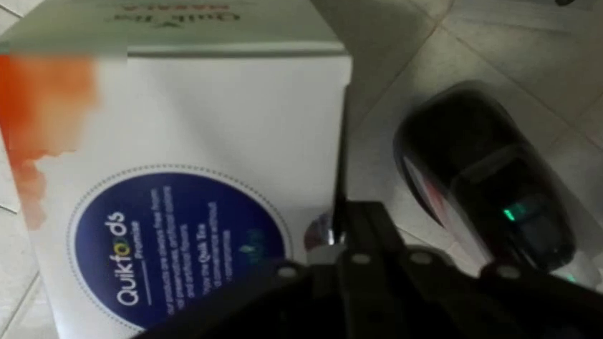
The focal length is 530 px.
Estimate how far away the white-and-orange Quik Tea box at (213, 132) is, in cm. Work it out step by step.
Real size ≈ 9.2 cm
Edge pixels: (17, 189), (342, 96)
Apparent size = √((342 − 17)² + (189 − 96)²) = 338 px
Depth = focal length × real size / apparent size = 530 × 9.2 / 338 = 14.4 cm
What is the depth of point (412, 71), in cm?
28.1
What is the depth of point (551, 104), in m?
0.298
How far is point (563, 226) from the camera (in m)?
0.209
